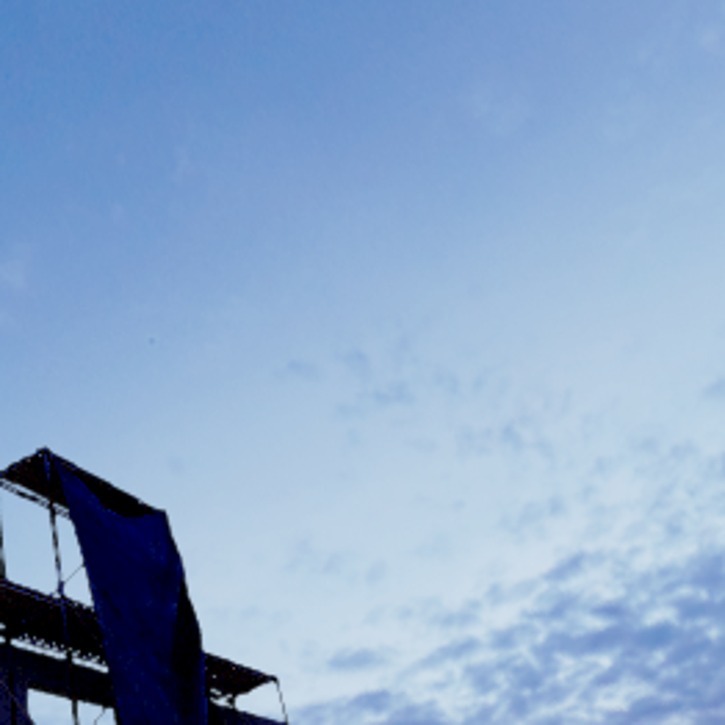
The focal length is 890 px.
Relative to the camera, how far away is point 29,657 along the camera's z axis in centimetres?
1888

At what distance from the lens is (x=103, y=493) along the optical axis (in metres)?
22.7

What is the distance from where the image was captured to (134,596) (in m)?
19.9

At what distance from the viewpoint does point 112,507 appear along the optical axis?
23.2 m

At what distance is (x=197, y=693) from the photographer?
63.6 ft
